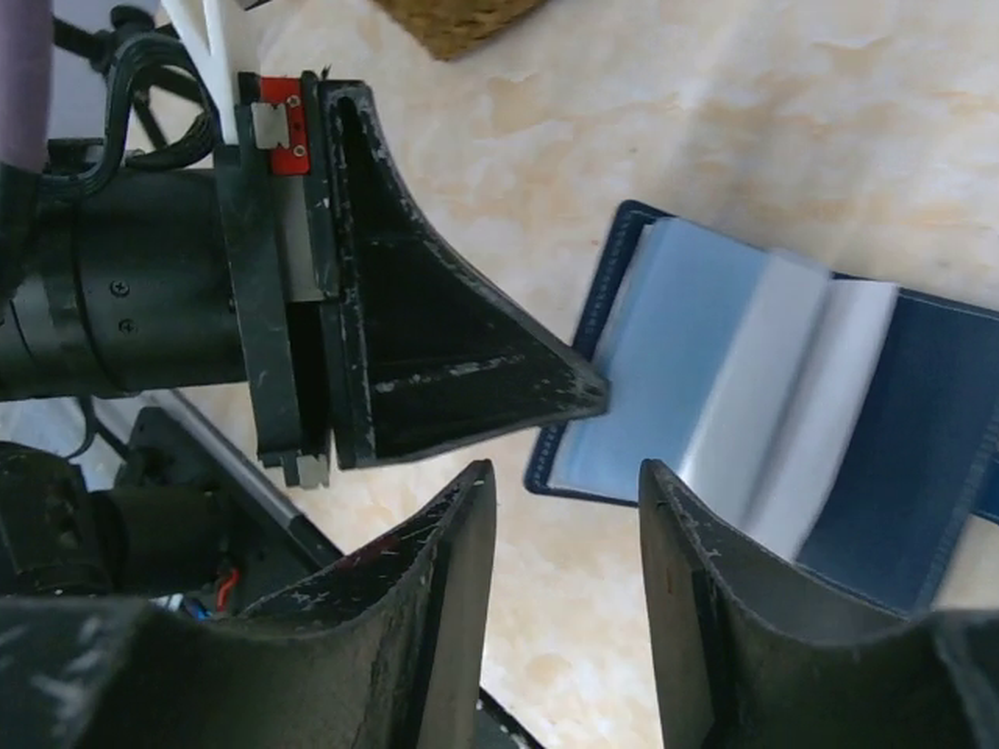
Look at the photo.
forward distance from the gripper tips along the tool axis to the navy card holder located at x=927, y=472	4 centimeters
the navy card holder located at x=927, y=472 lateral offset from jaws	right by 12 centimeters
